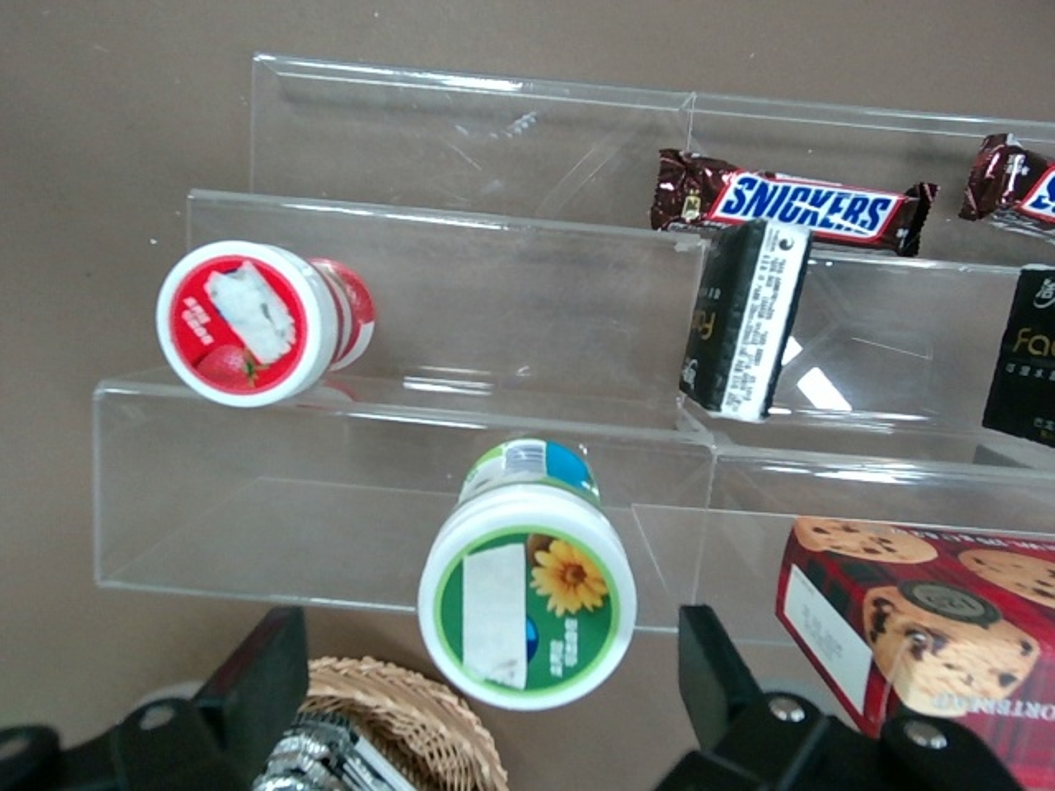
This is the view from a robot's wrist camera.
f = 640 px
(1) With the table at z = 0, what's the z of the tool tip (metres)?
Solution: 0.227 metres
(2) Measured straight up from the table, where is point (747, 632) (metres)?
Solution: 0.144 metres
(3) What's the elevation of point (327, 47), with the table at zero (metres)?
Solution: 0.000 metres
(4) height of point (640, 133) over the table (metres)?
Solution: 0.000 metres
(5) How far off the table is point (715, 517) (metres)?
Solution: 0.140 metres
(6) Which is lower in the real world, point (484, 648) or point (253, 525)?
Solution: point (253, 525)
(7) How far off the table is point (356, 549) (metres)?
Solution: 0.144 metres
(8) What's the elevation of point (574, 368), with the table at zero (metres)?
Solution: 0.061 metres
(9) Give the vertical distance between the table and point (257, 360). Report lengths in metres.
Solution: 0.167 metres
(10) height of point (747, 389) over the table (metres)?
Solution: 0.137 metres
